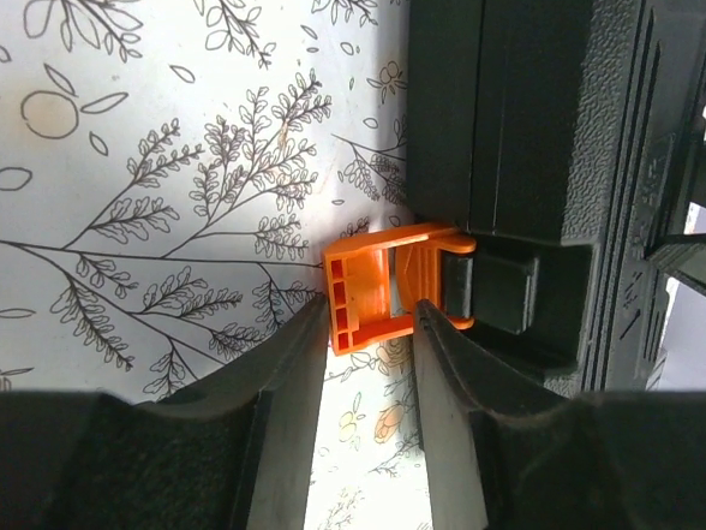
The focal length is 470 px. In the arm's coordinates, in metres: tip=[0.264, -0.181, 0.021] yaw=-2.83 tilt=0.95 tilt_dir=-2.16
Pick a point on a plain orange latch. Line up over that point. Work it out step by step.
Plain orange latch: pixel (357, 262)
Where the gripper would land: (355, 300)
Offset right in the image ≈ 0.003 m
Offset up in the image ≈ 0.013 m
Image right, in the arm's axes = (cos(yaw), sin(yaw)) = (cos(-2.83), sin(-2.83)) = (-0.952, -0.307)
Image up, in the arm's axes = (-sin(yaw), cos(yaw)) = (0.307, -0.952)
Move = offset right × image right + offset up × image up = 0.003 × (-0.952, -0.307) + 0.013 × (0.307, -0.952) = (0.001, -0.013) m
New position = tip + move = (0.264, -0.181) + (0.001, -0.013) = (0.265, -0.194) m
Distance to move = √(0.001² + (-0.013)²) = 0.013 m
Lined up already (within 0.02 m)? 0.013 < 0.02, so yes
